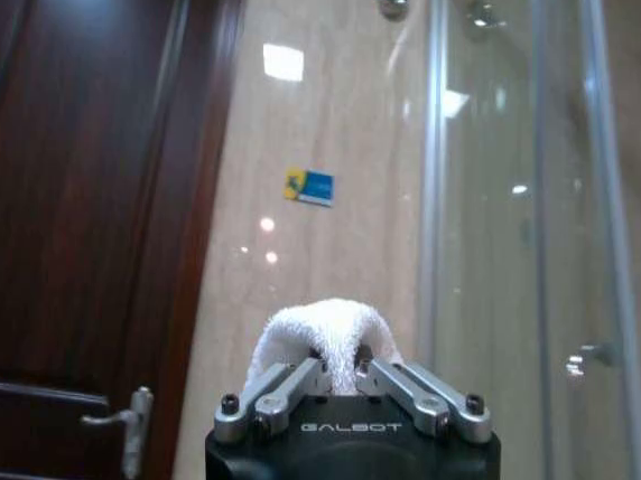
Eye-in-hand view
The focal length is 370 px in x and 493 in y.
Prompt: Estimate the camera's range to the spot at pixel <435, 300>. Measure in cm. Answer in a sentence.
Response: The depth of the spot at pixel <435, 300> is 84.5 cm.

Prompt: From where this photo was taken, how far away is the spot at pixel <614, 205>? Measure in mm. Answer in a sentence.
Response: The range from the camera to the spot at pixel <614, 205> is 447 mm.

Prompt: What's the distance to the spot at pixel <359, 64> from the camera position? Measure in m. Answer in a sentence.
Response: From the viewpoint of this photo, the spot at pixel <359, 64> is 0.983 m away.

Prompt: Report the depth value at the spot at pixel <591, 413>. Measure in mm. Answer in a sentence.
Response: The depth of the spot at pixel <591, 413> is 415 mm.

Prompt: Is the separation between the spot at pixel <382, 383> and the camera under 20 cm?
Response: yep

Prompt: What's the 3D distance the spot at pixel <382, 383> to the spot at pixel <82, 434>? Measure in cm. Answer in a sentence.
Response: As the crow flies, the spot at pixel <382, 383> to the spot at pixel <82, 434> is 92.3 cm.

